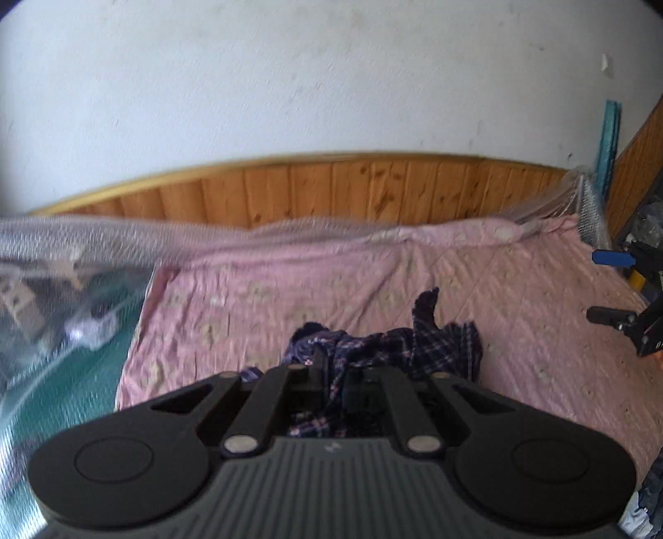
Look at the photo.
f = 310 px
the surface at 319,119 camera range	54.8 cm.
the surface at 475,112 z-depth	61.6 cm.
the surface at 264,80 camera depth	47.2 cm.
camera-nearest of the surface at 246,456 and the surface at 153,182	The surface at 246,456.
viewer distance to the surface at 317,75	49.0 cm.
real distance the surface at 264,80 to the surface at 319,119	13.4 cm.
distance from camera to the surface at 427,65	51.7 cm.
